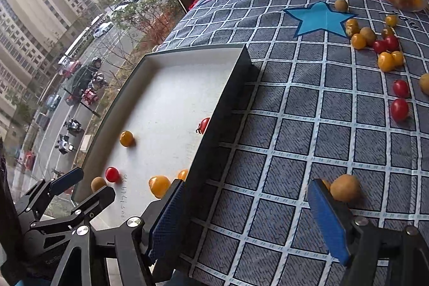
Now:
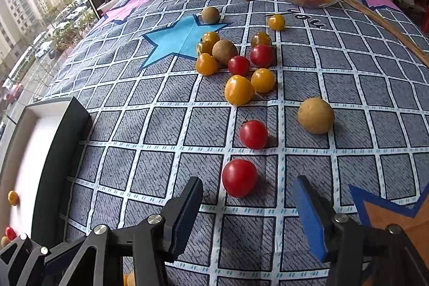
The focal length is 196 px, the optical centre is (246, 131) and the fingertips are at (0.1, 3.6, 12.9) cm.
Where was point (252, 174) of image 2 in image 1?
[406, 110]
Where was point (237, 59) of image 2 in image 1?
[379, 42]
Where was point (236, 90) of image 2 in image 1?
[385, 62]
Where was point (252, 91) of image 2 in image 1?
[393, 64]
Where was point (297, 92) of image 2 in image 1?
[414, 70]
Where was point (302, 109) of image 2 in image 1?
[423, 79]
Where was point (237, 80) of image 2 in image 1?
[385, 56]
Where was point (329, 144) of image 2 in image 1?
out of view
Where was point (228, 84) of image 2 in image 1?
[379, 57]
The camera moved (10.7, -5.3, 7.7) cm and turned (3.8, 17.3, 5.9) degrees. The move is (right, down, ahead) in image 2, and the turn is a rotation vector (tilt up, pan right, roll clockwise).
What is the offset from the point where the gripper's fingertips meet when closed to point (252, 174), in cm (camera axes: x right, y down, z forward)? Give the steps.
Match in image 1: (406, 110)
Lens distortion: too large to triangulate
Estimated depth ≈ 11.7 cm
Right of the camera = (x - centre x) · depth / focal length = (252 - 246) · 11.7 / 196 = 0.4 cm
Down from the camera = (y - centre y) · depth / focal length = (174 - 131) · 11.7 / 196 = 2.6 cm
From the fingertips = (right, down, depth) - fingertips = (0.4, 2.6, 11.7) - (0.1, 3.6, 12.9) = (0.3, -1.0, -1.2) cm
Between the fingers? maybe
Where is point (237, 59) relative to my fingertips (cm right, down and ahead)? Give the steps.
Match in image 1: (379, 42)
Lens distortion: too large to triangulate
Estimated depth ≈ 16.9 cm
Right of the camera ≈ -0.8 cm
Down from the camera ≈ -6.5 cm
From the fingertips = (right, down, depth) - fingertips = (-0.8, -6.5, 16.9) - (0.1, 3.6, 12.9) = (-0.9, -10.1, 4.0) cm
Between the fingers? no
